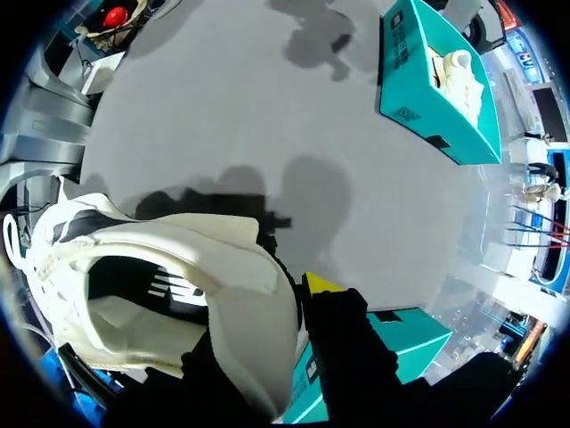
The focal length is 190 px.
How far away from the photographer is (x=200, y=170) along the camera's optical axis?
0.899 ft

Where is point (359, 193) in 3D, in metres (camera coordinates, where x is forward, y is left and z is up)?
(0.309, -0.125, 0.022)

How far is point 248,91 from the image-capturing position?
0.269 meters

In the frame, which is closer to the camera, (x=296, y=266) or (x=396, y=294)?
(x=296, y=266)

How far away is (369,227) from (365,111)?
0.701ft

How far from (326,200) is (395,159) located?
0.544ft

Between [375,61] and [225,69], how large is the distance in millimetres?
310

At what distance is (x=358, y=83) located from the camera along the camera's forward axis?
0.288m

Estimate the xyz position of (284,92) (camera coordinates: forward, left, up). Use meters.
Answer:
(0.276, 0.004, 0.190)

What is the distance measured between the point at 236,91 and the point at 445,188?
49.7 centimetres

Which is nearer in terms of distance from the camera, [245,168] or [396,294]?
[245,168]

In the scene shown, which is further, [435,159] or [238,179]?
[435,159]

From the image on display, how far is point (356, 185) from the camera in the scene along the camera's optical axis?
307 millimetres

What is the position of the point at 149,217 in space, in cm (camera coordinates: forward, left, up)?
(26.9, 24.3, -1.9)

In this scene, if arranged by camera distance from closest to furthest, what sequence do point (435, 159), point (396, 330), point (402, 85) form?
1. point (402, 85)
2. point (396, 330)
3. point (435, 159)

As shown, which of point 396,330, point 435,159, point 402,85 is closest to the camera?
point 402,85

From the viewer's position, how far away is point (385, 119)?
0.301 metres

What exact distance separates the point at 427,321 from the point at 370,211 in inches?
12.43

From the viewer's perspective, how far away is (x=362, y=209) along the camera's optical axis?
1.026 feet

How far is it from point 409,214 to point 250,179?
31.3 centimetres

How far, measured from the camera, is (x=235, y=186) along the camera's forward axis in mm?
284

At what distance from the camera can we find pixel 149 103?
24.5 cm

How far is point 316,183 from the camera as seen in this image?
29.8cm
